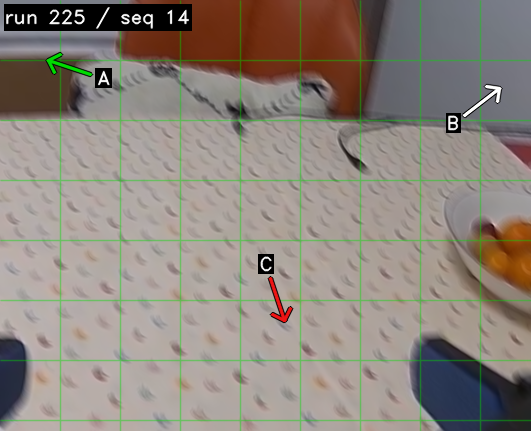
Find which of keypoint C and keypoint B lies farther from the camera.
keypoint B

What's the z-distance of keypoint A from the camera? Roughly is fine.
1672 mm

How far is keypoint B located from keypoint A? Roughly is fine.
1320 mm

